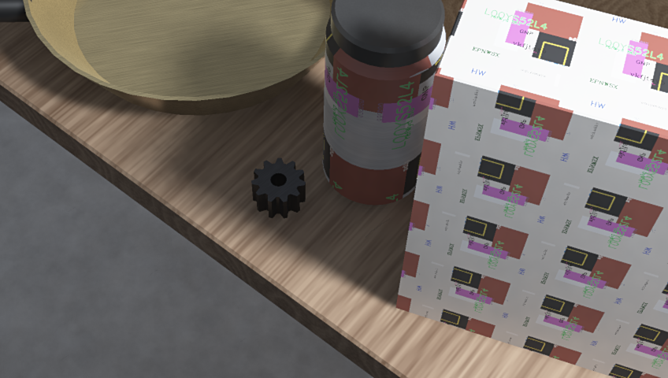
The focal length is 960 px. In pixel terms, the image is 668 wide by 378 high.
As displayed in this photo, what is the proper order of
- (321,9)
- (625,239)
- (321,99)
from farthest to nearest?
1. (321,9)
2. (321,99)
3. (625,239)

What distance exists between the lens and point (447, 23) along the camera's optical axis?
609mm

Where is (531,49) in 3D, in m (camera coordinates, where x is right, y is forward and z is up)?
(0.083, 0.408, 0.059)

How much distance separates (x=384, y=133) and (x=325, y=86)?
0.043 m

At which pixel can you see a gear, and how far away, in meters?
[279, 188], 0.598 meters

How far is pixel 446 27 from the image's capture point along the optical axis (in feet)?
2.011

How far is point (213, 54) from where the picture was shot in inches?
26.73

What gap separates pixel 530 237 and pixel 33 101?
14.32 inches

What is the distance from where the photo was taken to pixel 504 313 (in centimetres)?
53.7

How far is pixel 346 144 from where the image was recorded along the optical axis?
567 millimetres

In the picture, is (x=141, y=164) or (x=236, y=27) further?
(x=236, y=27)

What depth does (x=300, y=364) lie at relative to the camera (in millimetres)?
1542

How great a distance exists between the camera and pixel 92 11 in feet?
2.296

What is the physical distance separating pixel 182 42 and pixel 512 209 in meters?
0.320

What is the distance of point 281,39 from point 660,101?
0.348 metres

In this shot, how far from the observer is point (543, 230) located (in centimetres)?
46.1

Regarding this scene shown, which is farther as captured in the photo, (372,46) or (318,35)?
(318,35)

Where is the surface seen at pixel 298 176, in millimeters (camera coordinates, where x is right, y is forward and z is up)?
(-22, 604, 8)
